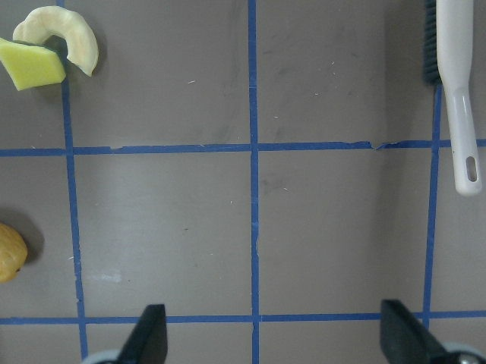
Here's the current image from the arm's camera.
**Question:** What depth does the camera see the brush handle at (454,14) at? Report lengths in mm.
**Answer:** about 384 mm

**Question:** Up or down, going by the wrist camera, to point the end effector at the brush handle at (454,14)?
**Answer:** up

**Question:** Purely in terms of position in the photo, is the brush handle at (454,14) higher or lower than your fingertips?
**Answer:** higher

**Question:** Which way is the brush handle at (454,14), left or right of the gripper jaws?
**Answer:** right

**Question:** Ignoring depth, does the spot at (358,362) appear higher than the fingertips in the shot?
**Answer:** no

